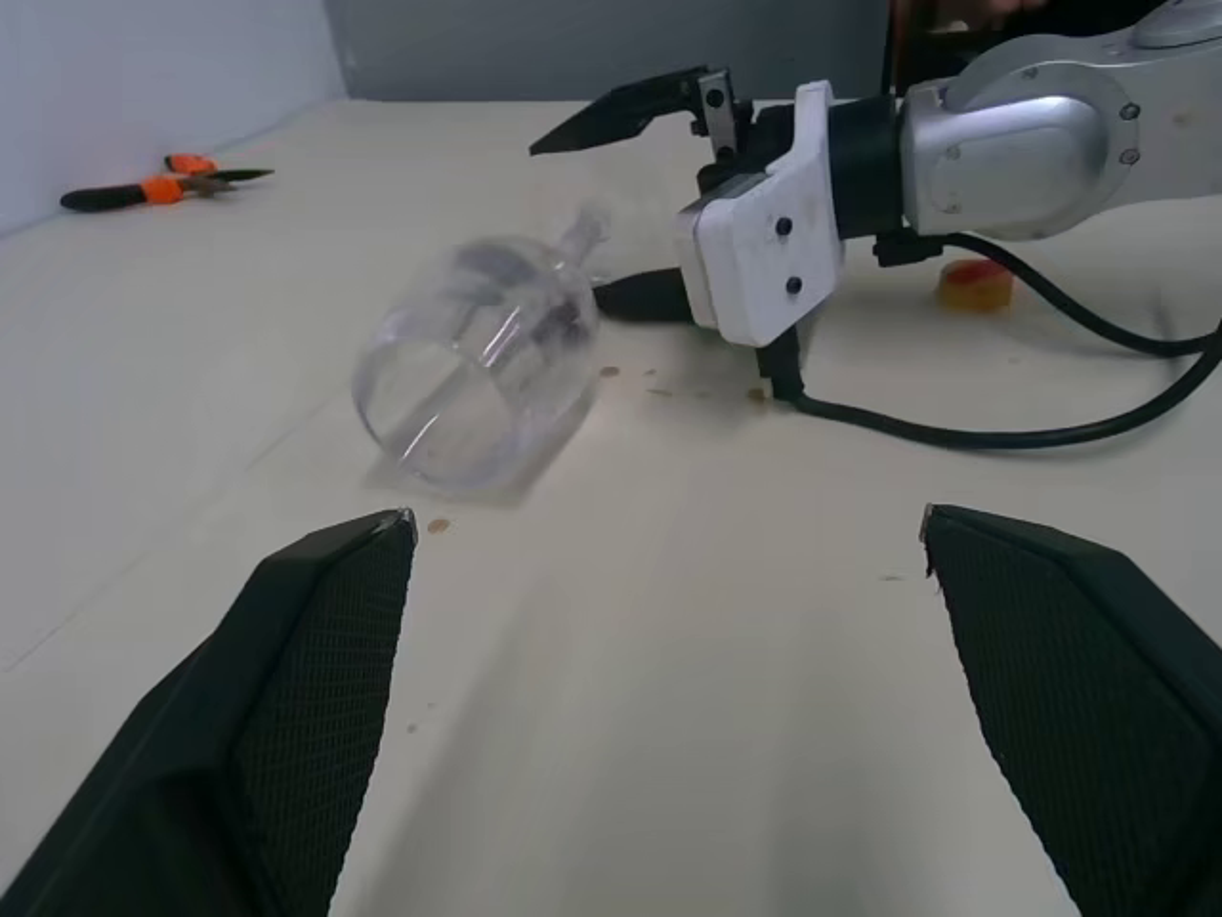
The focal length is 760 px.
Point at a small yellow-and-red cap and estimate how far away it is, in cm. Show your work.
Pixel: (978, 285)
Edge pixels: (941, 280), (1013, 289)
Span in the image = √((1013 − 941)² + (289 − 280)²) = 73 px
Physical span ≈ 3.1 cm
Depth = focal length × physical span ÷ span in the image = 760 × 3.1 ÷ 73 = 32.3 cm
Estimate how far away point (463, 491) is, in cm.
27.0
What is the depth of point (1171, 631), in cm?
6.5
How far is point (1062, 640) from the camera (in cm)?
7.3
